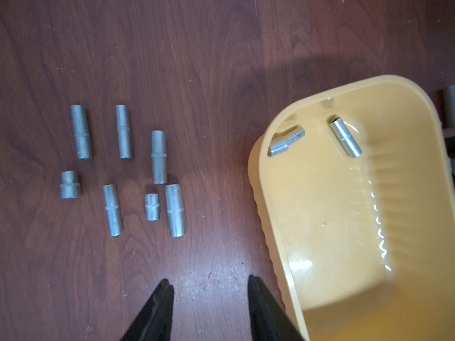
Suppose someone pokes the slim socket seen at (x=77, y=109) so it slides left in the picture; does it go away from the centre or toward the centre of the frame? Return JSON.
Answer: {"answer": "away from the centre"}
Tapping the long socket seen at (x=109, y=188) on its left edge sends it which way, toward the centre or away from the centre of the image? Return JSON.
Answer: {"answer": "toward the centre"}
